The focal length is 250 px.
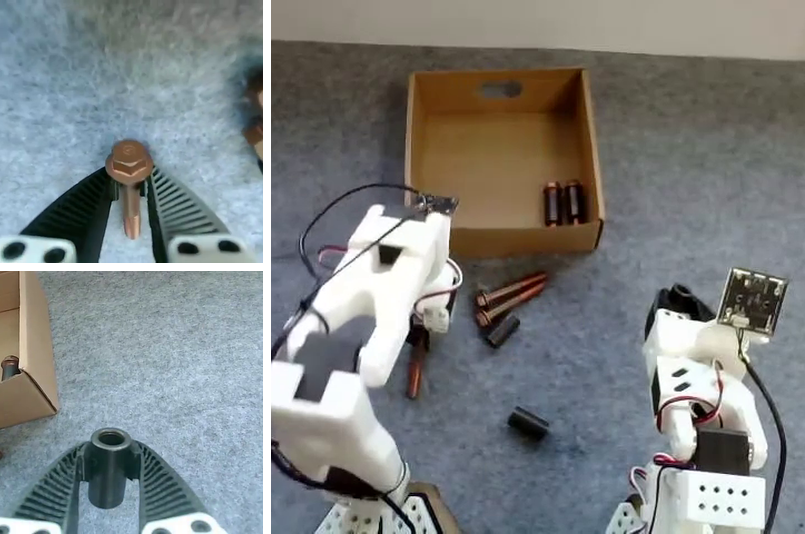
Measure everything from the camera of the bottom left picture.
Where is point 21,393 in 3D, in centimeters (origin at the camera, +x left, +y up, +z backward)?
(8.6, 0.8, -19.7)

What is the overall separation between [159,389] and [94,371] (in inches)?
2.80

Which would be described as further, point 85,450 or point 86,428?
point 86,428

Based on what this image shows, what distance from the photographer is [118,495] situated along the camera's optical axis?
0.12 meters

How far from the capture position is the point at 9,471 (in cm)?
21.1

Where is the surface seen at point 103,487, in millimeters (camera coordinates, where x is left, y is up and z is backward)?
(13, -41, -119)

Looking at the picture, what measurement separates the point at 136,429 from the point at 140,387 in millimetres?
44

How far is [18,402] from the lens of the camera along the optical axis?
0.673 feet

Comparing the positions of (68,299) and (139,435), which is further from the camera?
(68,299)

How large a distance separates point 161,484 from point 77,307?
0.911 feet

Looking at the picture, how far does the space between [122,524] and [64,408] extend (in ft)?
0.38

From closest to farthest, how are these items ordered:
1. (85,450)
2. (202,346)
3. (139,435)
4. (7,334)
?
(85,450), (139,435), (202,346), (7,334)

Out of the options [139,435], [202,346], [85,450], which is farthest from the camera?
[202,346]

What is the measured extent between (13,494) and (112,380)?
0.426 ft

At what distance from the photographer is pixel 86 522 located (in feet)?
0.60

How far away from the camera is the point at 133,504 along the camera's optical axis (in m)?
0.19

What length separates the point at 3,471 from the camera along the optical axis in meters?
0.21

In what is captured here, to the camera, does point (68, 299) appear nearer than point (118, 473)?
No

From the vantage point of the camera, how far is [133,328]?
0.28 meters

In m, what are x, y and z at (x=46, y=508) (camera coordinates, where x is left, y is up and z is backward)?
(0.028, -0.035, -0.084)

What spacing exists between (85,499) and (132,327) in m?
0.19

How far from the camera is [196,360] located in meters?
0.25

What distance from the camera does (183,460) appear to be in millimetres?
197
